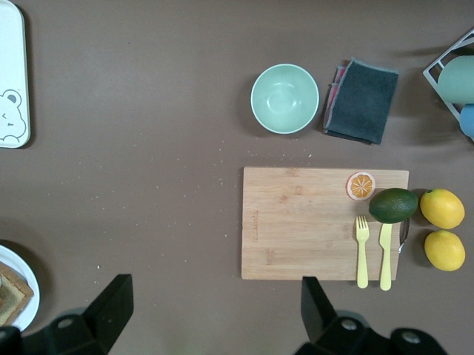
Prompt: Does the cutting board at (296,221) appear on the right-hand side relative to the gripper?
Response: yes

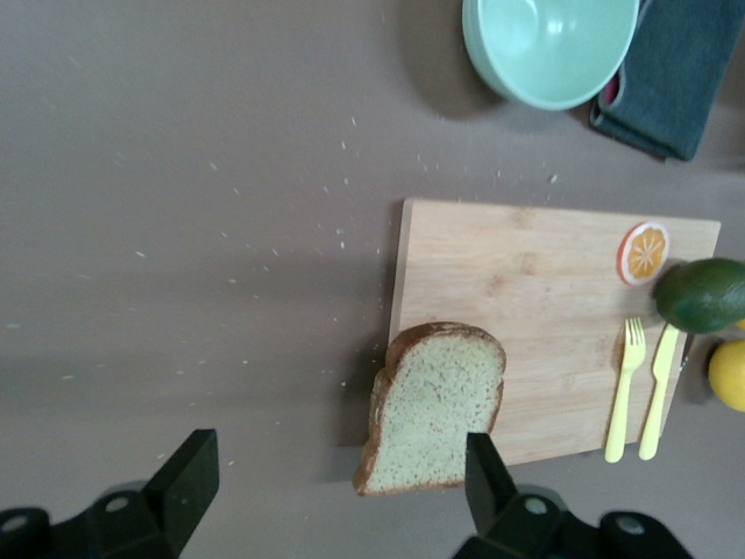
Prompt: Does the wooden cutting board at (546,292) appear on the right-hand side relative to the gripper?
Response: yes

